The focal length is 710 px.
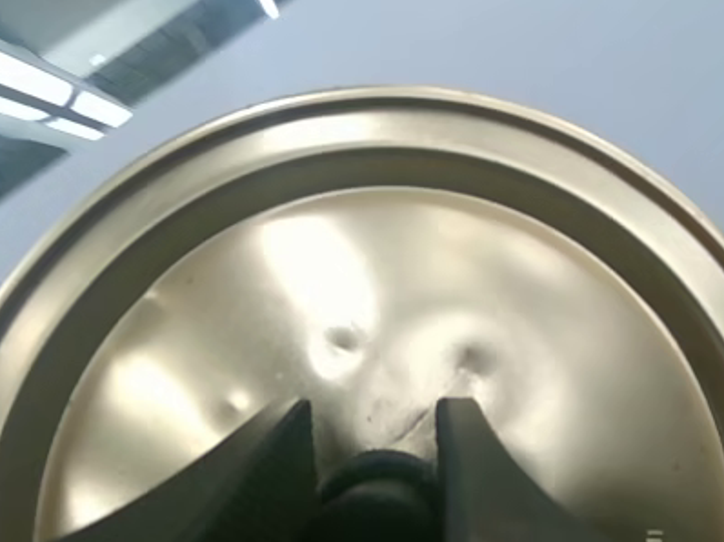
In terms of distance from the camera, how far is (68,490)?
15.1cm

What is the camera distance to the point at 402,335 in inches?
5.47

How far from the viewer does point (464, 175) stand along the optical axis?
0.455ft

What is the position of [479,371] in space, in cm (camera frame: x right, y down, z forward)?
(2.3, 2.0, 13.7)

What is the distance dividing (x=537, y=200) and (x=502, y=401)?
0.040m

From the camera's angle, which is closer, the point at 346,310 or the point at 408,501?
the point at 408,501

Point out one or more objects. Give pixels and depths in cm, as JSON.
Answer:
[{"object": "lid", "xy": [584, 366], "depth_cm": 13.5}]

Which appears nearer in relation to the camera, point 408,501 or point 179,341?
point 408,501

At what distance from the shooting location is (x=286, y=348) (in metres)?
0.142

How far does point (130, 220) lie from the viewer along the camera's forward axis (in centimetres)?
14.5

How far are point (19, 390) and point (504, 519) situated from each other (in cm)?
10.7

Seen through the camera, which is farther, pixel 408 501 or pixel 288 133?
pixel 288 133

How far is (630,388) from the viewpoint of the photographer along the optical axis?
134 mm

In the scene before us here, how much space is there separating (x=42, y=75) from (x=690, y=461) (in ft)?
0.907

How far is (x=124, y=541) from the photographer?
0.078m

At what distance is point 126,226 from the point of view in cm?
14.5

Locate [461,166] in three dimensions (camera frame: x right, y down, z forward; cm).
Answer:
(2.0, -2.1, 13.8)

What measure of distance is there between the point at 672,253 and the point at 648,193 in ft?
0.041
